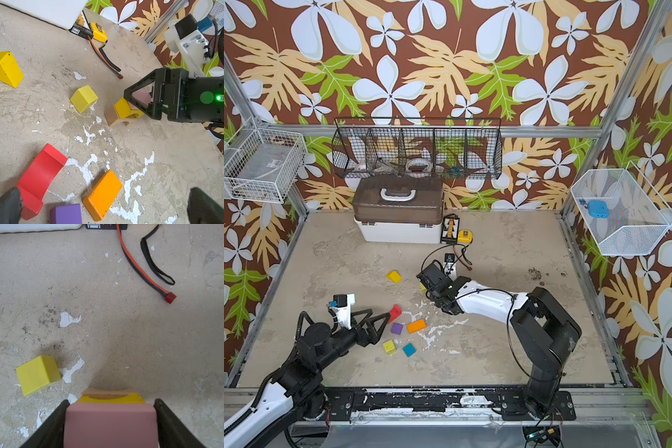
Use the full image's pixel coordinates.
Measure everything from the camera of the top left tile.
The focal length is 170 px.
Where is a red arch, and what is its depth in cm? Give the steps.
Pixel: (39, 177)
Edge pixels: (23, 174), (48, 187)
Apparent size = √((48 - 23)² + (187 - 174)²) = 28 px
True size ≈ 3.0 cm
Depth = focal length × true size / apparent size = 170 × 3.0 / 28 = 18.2 cm
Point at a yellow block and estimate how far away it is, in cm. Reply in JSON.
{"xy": [122, 109], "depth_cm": 30.2}
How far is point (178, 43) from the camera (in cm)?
24.7
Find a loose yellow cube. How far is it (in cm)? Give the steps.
Pixel: (83, 98)
Edge pixels: (73, 106), (93, 91)
Apparent size = √((93 - 73)² + (106 - 91)²) = 25 px
True size ≈ 4.1 cm
Depth = focal length × true size / apparent size = 170 × 4.1 / 25 = 27.9 cm
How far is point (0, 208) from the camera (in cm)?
7.7
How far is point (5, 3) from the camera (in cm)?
32.3
